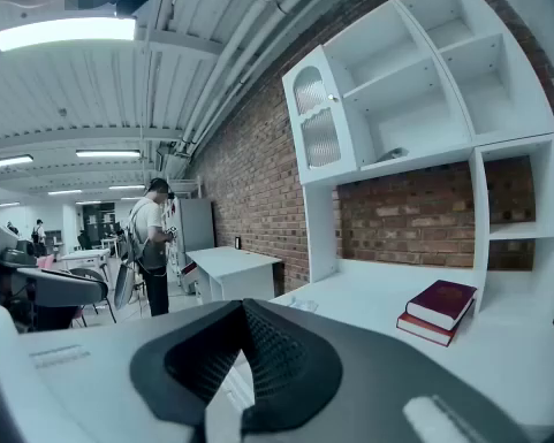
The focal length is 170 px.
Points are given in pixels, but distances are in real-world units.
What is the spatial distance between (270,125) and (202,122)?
4.034 ft

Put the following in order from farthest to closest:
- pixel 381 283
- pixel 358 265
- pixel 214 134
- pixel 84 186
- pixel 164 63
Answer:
pixel 84 186 > pixel 214 134 > pixel 164 63 > pixel 358 265 > pixel 381 283

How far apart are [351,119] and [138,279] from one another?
2.885m

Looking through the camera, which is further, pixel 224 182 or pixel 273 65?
pixel 224 182

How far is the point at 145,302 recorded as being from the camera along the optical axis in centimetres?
190.2

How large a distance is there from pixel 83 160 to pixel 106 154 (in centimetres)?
148.2

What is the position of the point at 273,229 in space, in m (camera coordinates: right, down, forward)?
(-0.029, 0.072, 1.564)

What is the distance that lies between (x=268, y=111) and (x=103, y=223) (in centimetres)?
488.3

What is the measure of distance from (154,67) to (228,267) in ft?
7.461

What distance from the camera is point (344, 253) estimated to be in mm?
1066

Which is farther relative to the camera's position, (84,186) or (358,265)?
(84,186)

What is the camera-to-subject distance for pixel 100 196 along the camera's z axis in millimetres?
3024

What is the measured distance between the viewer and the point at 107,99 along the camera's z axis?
1.311m

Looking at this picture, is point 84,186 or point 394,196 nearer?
point 394,196

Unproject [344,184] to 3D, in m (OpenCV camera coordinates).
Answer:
(0.404, -0.212, 1.012)

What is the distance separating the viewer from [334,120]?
66.7 cm

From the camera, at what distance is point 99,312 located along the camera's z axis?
1.415 m

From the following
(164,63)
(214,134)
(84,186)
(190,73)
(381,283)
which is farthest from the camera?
(84,186)

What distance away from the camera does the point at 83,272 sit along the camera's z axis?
49.46 inches

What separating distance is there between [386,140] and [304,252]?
0.888 metres

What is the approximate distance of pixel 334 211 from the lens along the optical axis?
1090mm

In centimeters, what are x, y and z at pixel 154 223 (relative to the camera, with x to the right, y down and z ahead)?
(-99.3, 2.7, 120.6)

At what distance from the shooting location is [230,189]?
2.126 meters
